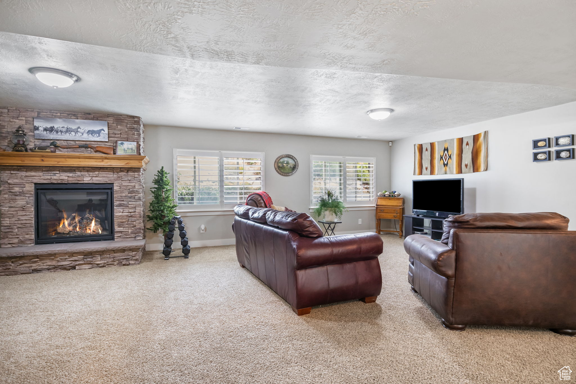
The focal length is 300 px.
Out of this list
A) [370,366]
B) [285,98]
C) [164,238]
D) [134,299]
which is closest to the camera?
[370,366]

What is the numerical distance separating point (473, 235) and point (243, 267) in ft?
9.59

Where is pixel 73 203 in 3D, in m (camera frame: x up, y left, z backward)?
(-0.18, 3.28, -4.52)

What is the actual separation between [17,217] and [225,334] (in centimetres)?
395

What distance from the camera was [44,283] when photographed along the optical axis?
354 cm

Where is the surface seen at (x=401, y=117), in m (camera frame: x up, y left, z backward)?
(1.22, -1.85, -4.82)

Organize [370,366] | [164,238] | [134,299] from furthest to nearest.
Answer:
1. [164,238]
2. [134,299]
3. [370,366]

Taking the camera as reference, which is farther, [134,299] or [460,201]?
[460,201]

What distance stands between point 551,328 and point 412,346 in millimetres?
1156

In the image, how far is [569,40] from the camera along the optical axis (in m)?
1.89

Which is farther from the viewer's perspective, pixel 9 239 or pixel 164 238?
pixel 164 238

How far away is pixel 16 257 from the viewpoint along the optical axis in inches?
153

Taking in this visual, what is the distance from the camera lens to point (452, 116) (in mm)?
4734

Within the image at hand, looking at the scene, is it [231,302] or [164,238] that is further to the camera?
[164,238]

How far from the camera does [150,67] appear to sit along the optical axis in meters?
2.78

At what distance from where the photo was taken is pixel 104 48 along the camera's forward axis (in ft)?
7.77

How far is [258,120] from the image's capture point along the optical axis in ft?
16.5

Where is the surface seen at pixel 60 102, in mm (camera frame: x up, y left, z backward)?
(1191, 3032, -3932)

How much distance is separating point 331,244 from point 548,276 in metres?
1.60

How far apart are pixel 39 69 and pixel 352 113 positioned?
380 centimetres

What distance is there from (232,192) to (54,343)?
3.93 m

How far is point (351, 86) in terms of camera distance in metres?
3.34

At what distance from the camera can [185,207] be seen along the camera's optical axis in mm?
5586
